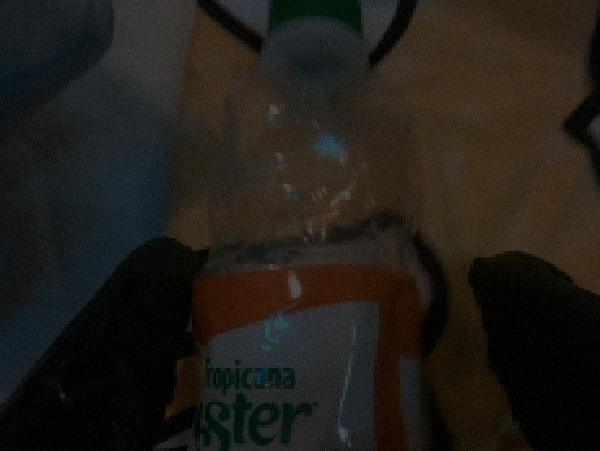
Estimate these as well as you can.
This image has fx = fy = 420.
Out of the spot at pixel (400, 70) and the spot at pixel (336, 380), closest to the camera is the spot at pixel (336, 380).
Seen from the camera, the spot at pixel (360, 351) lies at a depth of 7.6 cm.
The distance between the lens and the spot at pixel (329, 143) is 9.2 cm.
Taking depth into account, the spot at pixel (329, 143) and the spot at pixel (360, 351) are 4.4 cm apart.
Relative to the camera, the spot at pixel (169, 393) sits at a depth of 7.8 cm.
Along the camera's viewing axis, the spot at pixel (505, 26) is 12.6 cm out.
